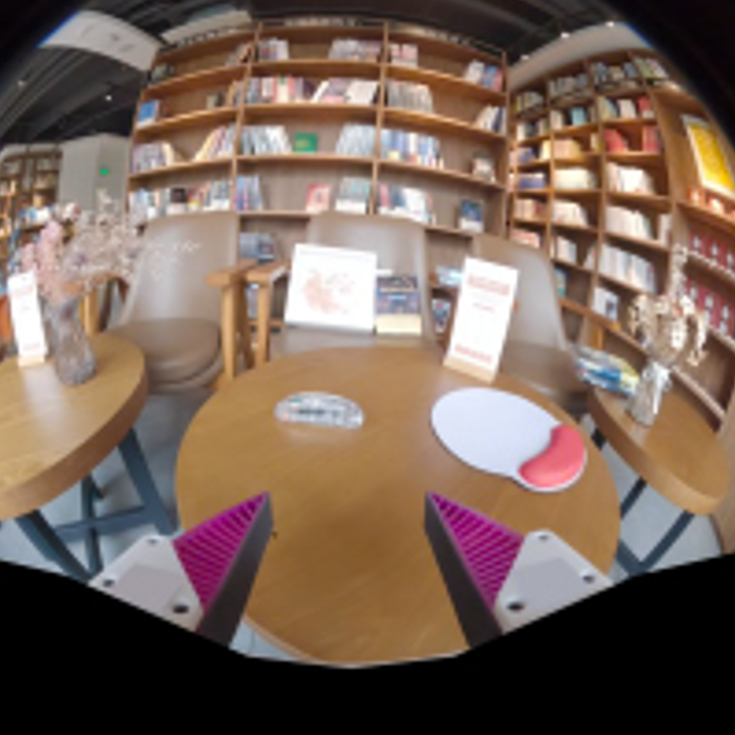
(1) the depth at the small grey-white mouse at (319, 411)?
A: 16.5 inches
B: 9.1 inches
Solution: A: 16.5 inches
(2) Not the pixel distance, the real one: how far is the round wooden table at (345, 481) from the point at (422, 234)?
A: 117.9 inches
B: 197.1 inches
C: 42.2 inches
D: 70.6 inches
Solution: C: 42.2 inches
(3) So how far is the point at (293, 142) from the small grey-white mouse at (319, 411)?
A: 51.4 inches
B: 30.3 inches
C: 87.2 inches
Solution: C: 87.2 inches
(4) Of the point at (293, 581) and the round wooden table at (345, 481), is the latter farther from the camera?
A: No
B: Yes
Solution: B: Yes
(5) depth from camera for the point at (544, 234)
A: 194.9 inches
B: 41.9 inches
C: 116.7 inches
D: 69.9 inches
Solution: C: 116.7 inches
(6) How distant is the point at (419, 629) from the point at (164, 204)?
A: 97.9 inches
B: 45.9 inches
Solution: A: 97.9 inches
